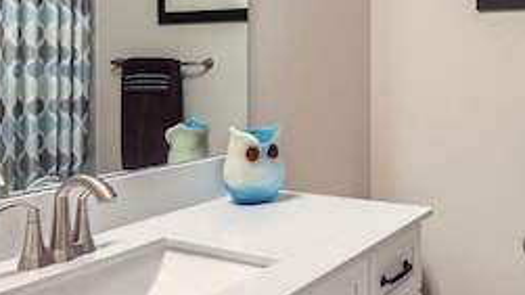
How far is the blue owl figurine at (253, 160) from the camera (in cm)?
144.5
